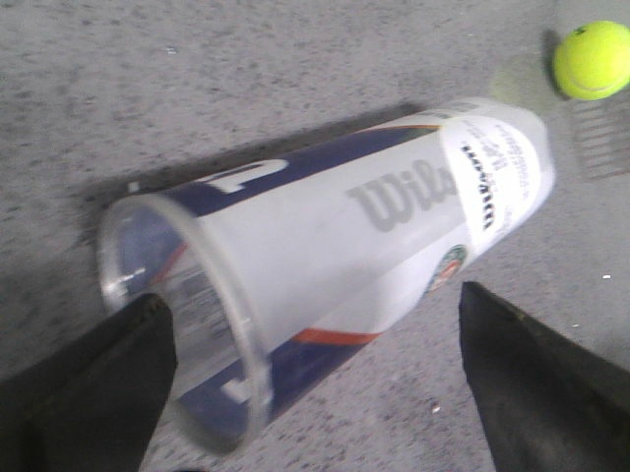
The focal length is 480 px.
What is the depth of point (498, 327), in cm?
9.7
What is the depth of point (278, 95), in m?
0.21
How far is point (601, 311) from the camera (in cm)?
42.0
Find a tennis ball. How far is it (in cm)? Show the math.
Position in the image: (592, 59)
Opposite edges: (591, 23), (591, 99)
Span in pixels = 99 - 23 = 76 px
Actual span ≈ 6.2 cm
Depth = focal length × actual span / span in pixels = 480 × 6.2 / 76 = 39.2 cm
